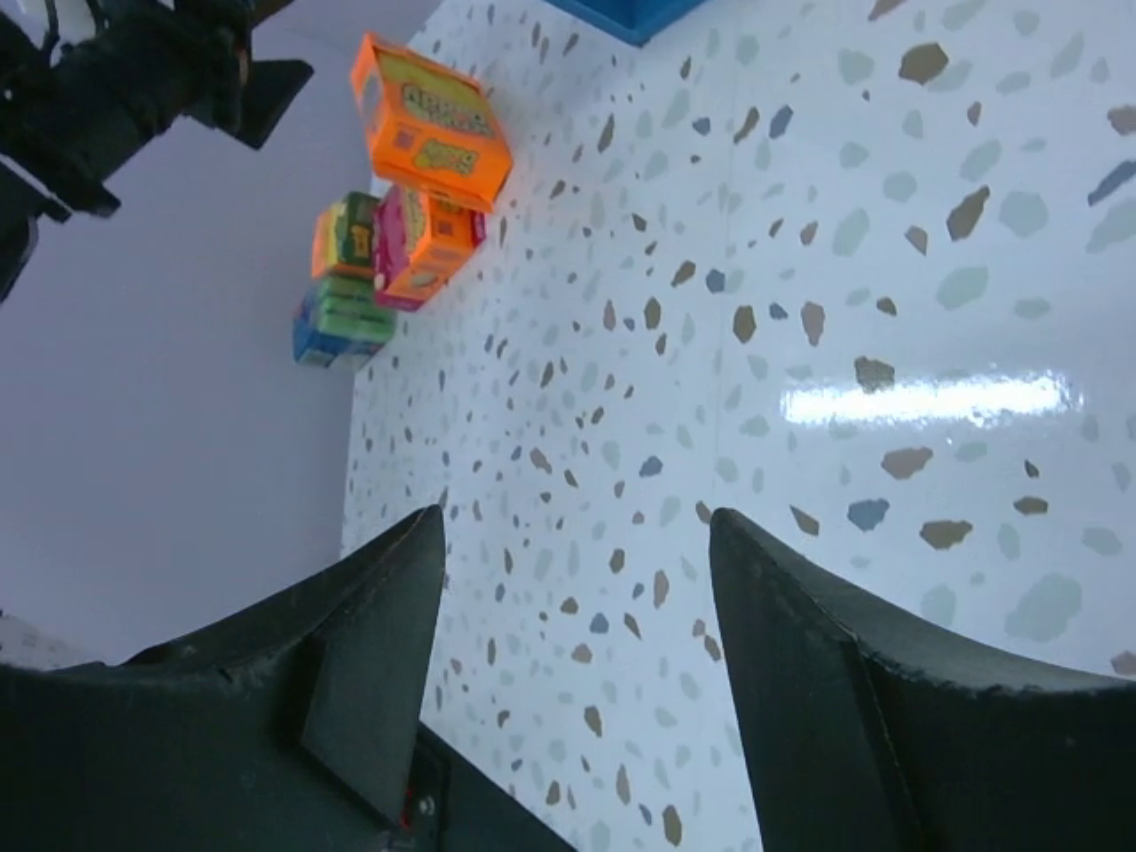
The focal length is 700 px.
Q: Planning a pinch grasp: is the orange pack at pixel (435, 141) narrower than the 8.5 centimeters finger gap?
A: no
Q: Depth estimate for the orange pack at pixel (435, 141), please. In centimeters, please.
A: 51.9 centimeters
